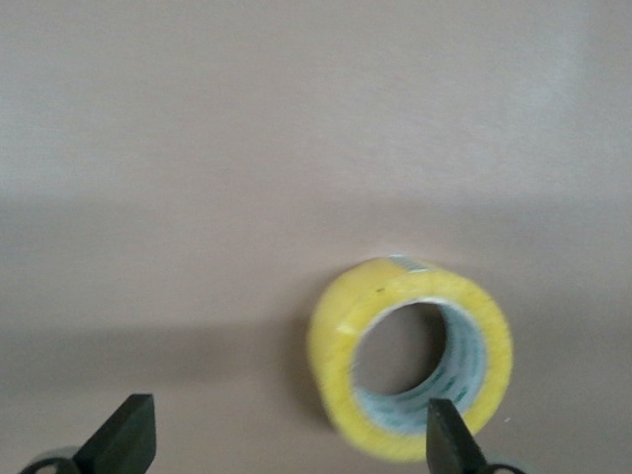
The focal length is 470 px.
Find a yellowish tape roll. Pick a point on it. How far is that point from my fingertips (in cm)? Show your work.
Where the fingertips would meet: at (291, 423), depth ≈ 16.4 cm
Yellowish tape roll: at (384, 425), depth ≈ 25.3 cm
Ahead = object depth - fingertip depth = 25.3 - 16.4 = 8.9 cm
Right of the fingertips ≈ 4.5 cm
Down from the fingertips ≈ 3.5 cm
Distance = √(ahead² + right² + down²) = √(8.9² + 4.5² + 3.5²) = 10.6 cm
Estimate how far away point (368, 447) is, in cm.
24.8
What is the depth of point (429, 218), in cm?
28.8
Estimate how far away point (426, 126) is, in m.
0.280
